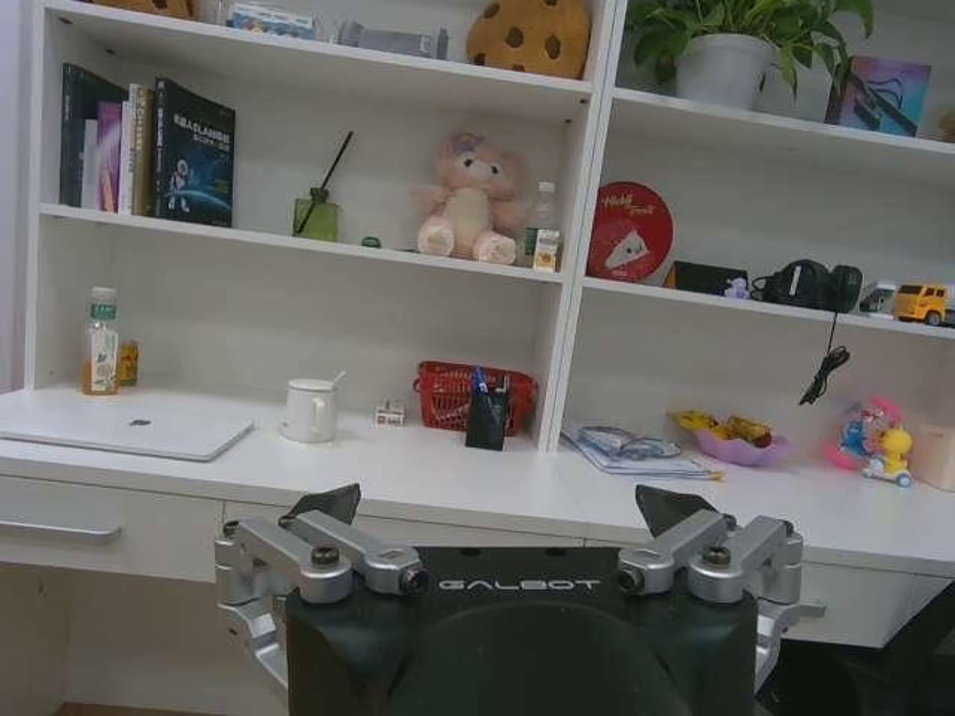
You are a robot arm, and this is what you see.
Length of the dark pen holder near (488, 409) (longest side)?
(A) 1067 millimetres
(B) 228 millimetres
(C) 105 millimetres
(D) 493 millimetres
(C) 105 millimetres
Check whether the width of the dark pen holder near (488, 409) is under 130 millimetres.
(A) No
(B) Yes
(B) Yes
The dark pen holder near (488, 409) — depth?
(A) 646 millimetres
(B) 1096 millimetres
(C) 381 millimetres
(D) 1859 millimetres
(B) 1096 millimetres
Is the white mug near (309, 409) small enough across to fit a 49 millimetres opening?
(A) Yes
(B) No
(B) No
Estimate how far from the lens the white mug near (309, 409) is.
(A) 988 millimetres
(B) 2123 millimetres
(A) 988 millimetres
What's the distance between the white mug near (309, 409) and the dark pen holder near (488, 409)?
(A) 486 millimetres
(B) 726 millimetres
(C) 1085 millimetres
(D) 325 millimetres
(D) 325 millimetres
